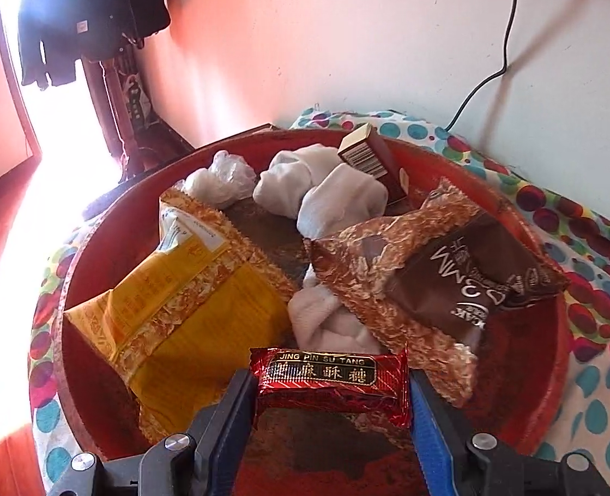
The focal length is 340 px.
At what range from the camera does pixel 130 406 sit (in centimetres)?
15.7

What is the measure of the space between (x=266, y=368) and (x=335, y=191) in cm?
13.1

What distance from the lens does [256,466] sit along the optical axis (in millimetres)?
136

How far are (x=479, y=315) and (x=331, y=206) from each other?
11.2 cm

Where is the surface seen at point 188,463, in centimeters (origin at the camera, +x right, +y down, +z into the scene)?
(-2.9, 5.0, 6.5)

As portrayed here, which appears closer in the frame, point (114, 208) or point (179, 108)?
point (114, 208)

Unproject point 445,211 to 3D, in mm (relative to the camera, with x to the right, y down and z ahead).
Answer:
(68, -19, 152)

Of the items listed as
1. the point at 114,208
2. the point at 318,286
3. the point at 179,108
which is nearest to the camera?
the point at 318,286

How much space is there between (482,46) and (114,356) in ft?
1.415

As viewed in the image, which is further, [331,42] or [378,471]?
[331,42]

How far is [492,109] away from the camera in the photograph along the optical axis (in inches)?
12.81

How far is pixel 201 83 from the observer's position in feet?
3.436

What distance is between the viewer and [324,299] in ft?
0.536

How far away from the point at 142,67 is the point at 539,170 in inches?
91.29

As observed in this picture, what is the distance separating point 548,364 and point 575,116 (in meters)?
0.271

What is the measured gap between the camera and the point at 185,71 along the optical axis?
3.765 ft

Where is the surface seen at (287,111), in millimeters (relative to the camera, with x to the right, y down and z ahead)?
(-43, -302, 697)

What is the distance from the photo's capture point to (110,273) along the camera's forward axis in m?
0.218

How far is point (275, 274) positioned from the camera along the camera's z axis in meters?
0.188

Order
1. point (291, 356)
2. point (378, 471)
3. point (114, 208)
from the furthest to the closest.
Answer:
point (114, 208), point (378, 471), point (291, 356)

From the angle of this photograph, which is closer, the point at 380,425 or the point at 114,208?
the point at 380,425

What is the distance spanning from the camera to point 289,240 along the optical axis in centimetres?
24.8

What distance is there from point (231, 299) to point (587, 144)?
0.358 meters
